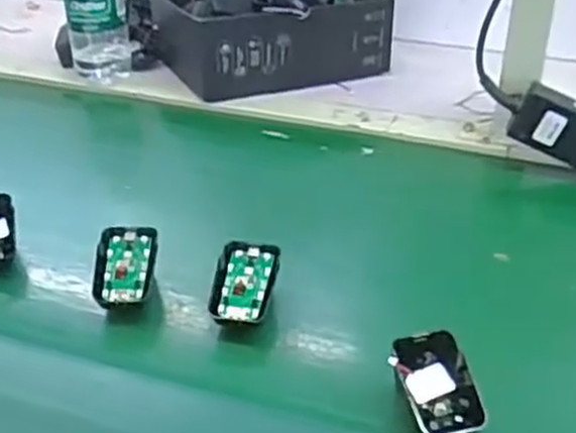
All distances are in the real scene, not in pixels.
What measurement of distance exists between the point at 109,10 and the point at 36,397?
528 millimetres

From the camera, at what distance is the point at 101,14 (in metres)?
0.890

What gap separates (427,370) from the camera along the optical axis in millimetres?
506

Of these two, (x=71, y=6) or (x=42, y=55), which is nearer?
(x=71, y=6)

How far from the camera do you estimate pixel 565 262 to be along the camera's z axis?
0.857 metres

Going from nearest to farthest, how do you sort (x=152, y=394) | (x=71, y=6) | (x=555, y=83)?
(x=152, y=394) → (x=71, y=6) → (x=555, y=83)

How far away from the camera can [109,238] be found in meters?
0.606

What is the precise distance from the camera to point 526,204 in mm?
821

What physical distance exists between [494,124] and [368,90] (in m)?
0.183

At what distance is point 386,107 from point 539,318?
290 millimetres

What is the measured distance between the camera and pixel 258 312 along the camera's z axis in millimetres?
559

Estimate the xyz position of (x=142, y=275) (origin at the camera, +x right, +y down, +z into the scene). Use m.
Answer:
(-0.107, 0.043, 0.584)

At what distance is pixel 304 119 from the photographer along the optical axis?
2.898 feet

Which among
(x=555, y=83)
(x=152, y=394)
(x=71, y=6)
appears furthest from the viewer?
(x=555, y=83)

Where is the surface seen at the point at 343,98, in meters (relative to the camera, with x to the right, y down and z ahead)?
(0.062, -0.133, 0.902)

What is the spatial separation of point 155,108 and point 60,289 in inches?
15.80

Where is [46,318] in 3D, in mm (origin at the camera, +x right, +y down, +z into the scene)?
(-181, 77, 593)

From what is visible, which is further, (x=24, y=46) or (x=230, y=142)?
(x=24, y=46)

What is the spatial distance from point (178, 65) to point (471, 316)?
1.473 feet

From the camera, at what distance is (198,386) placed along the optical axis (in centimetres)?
52.6

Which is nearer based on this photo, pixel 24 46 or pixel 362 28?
pixel 362 28

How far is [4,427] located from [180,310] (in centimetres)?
16.1

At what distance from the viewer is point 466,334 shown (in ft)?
2.967
